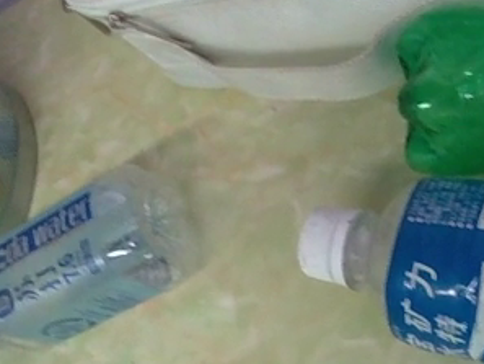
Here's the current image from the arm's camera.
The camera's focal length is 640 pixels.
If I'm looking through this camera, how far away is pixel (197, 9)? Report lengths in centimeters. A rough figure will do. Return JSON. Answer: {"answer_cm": 28}
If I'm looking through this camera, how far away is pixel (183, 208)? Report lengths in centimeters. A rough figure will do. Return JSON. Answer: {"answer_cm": 35}
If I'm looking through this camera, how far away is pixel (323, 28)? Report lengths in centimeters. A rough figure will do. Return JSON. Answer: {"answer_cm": 27}
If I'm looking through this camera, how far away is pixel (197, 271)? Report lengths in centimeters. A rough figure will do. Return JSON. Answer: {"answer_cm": 33}
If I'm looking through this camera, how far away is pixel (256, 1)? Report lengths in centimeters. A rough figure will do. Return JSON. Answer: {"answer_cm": 27}
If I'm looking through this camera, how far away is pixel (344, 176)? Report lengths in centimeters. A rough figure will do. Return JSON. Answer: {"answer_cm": 31}
